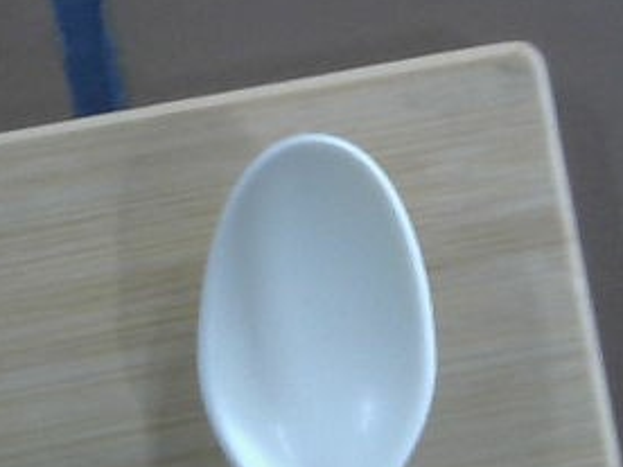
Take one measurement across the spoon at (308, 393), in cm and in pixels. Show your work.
True size ≈ 3.4 cm
Endpoints: (202, 393), (434, 393)
Size in pixels = 434 - 202 = 232 px
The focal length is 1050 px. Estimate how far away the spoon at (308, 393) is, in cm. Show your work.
Distance = focal length · true size / size in pixels = 1050 · 3.4 / 232 = 15.4 cm
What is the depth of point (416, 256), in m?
0.159
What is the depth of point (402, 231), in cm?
15.9
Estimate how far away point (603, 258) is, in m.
0.189
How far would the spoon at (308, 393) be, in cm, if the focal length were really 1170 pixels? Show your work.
Distance = focal length · true size / size in pixels = 1170 · 3.4 / 232 = 17.1 cm
